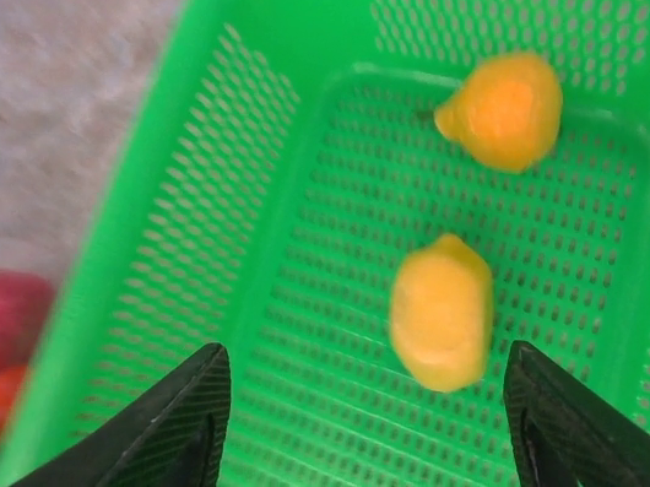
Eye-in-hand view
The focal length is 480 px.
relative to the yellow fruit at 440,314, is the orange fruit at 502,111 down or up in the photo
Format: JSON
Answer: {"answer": "up"}
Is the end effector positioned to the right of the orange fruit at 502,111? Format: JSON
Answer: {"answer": false}
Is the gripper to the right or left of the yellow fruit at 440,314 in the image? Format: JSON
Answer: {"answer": "left"}
